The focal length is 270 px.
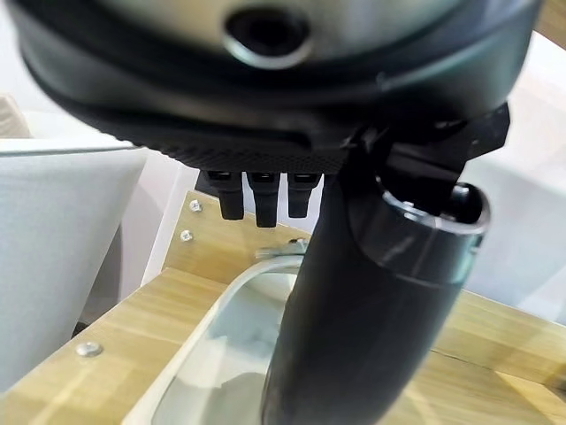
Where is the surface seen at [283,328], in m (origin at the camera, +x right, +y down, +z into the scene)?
(-0.004, 0.034, 0.086)

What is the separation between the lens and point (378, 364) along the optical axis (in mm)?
67

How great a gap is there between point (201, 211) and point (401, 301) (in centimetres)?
26.3

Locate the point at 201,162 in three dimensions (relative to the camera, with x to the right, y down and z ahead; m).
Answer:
(-0.027, -0.018, 0.078)

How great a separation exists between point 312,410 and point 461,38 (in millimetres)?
98

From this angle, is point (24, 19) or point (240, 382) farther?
point (240, 382)

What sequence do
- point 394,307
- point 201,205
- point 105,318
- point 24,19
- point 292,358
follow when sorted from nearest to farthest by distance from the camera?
point 24,19, point 394,307, point 292,358, point 105,318, point 201,205

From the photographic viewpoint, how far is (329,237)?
0.064m

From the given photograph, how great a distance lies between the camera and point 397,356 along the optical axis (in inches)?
2.59

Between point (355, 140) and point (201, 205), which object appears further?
point (201, 205)

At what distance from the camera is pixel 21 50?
0.149ft

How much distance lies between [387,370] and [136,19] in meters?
0.088

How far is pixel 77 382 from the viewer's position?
4.41 inches

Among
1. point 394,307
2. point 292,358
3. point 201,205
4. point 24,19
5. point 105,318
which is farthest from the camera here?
point 201,205

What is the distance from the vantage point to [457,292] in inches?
2.42

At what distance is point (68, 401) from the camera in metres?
0.103

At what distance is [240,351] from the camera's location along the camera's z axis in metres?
0.193

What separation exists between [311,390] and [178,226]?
0.251 m

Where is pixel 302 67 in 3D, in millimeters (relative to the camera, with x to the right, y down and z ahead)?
(1, -28, 48)

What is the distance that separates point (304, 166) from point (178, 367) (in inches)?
5.25

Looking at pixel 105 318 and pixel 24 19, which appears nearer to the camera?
pixel 24 19

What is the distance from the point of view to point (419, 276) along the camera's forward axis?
0.055 meters

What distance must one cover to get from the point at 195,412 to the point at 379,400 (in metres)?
0.108
